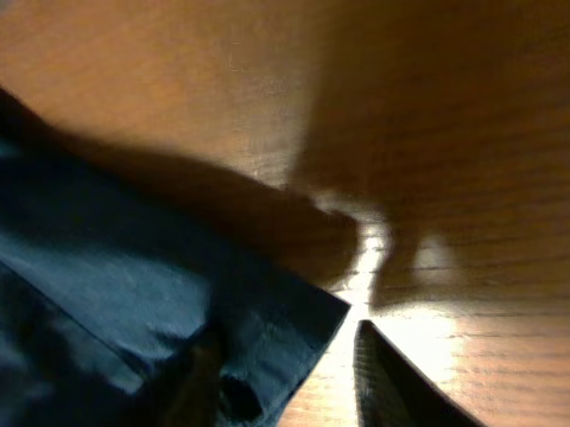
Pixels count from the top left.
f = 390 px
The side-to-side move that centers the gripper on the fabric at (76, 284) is 2.6 inches left.
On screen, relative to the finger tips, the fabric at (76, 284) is higher.
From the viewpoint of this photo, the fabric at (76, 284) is 4.7 inches away.
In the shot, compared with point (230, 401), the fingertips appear higher.
